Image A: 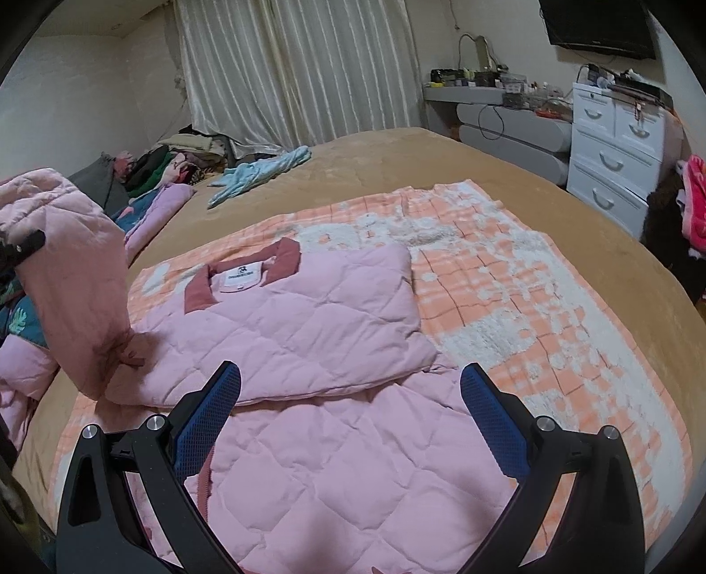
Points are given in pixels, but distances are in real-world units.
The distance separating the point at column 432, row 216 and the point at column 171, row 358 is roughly 0.502 m.
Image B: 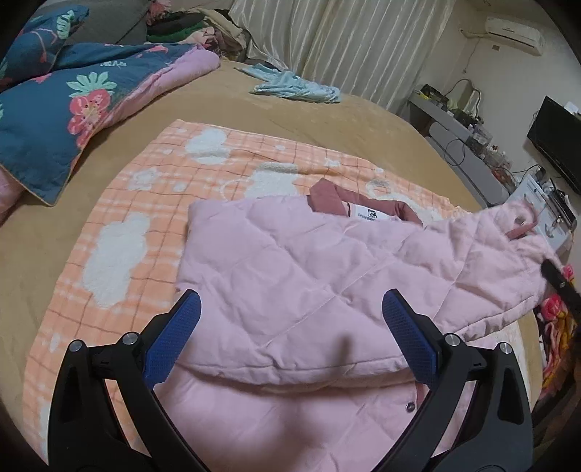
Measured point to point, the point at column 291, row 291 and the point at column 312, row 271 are 0.028 m apart.
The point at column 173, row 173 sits 0.341 m from the camera.
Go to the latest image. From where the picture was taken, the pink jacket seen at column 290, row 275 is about 0.191 m away.
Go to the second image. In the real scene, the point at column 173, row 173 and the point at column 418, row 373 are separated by 0.405 m, point to point.
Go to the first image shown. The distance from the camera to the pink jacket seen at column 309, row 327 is 0.283 m.
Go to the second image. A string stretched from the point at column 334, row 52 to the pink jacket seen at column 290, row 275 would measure 2.553 m.
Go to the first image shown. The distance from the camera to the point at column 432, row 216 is 0.505 m.
